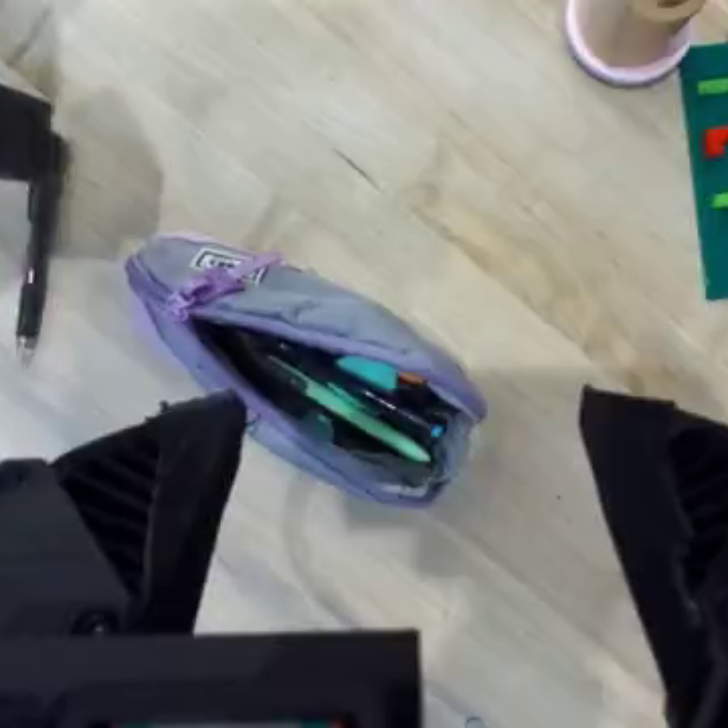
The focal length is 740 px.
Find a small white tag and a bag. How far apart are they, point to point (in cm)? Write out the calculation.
Small white tag: pixel (211, 259), depth ≈ 41.1 cm
Bag: pixel (354, 373), depth ≈ 43.4 cm
Gap across the image ≈ 10.1 cm
Depth gap = 43.4 − 41.1 = 2.3 cm
Distance = √(gap across the image² + depth gap²) = √(10.1² + 2.3²) = 10.4 cm
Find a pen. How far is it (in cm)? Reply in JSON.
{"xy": [37, 290], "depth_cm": 46.3}
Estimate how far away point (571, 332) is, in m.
0.466
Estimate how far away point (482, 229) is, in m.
0.467
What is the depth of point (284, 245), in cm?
46.8
